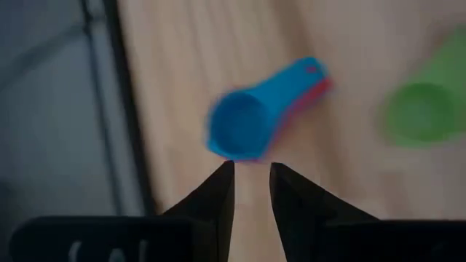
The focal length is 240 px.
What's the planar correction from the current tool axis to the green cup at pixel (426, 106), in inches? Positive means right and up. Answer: 7.0, 0.1
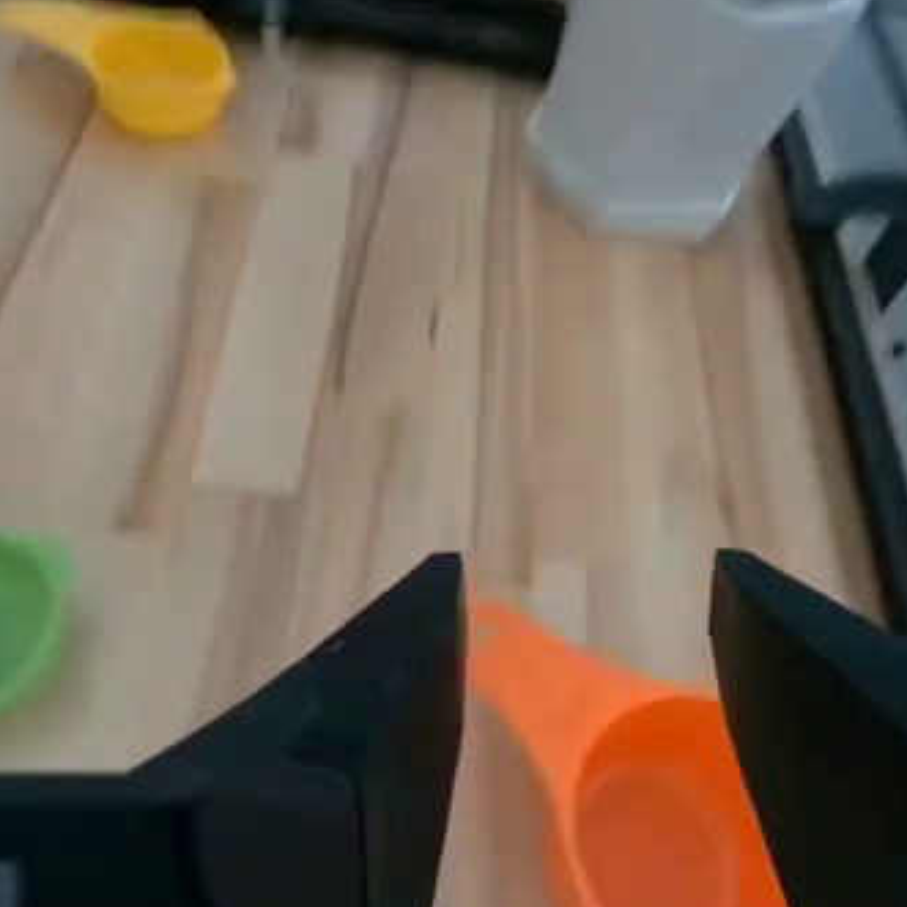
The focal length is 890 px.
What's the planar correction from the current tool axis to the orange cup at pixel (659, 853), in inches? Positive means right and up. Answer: 1.5, -7.3
